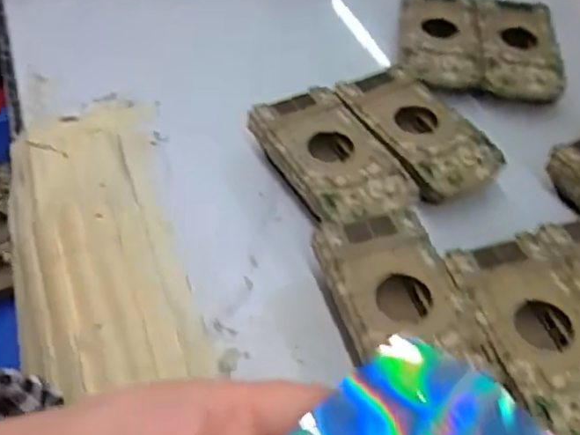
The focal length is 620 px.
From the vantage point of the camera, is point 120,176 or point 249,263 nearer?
point 249,263

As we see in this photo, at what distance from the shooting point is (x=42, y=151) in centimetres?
34.8

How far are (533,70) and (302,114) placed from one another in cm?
14.9

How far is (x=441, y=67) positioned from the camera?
375 millimetres

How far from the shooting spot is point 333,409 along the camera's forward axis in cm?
18.0

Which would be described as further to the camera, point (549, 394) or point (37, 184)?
point (37, 184)

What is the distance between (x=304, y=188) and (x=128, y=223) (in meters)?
0.088

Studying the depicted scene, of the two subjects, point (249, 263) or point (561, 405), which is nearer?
point (561, 405)

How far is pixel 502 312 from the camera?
25.8 centimetres

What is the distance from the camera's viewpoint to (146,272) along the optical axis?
0.923 ft

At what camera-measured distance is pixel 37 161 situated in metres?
0.347

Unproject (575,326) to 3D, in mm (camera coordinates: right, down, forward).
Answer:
(118, 45, 255)

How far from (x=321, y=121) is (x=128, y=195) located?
0.357 ft

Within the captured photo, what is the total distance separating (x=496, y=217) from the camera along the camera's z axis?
0.325 meters

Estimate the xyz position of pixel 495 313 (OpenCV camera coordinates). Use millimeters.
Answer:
(85, 40, 257)

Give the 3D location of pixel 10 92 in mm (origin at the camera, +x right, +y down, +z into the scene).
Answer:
(-181, -81, 411)

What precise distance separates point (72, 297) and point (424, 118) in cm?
20.6

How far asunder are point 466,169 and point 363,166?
0.179 feet

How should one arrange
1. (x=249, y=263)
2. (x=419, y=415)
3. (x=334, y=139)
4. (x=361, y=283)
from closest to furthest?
(x=419, y=415) → (x=361, y=283) → (x=249, y=263) → (x=334, y=139)

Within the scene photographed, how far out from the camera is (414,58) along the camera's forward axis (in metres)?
0.384

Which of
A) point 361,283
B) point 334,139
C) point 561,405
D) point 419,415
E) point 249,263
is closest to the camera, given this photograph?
point 419,415

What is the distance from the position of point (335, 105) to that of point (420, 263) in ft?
0.383

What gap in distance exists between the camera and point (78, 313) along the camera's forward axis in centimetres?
27.3
